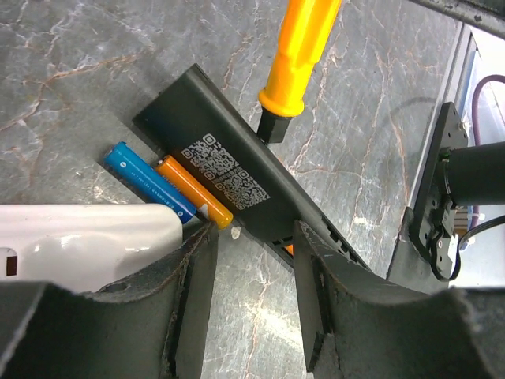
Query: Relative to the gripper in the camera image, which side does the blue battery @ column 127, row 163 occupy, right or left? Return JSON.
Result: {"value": "left"}
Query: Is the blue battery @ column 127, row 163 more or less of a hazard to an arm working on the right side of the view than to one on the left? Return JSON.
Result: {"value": "less"}
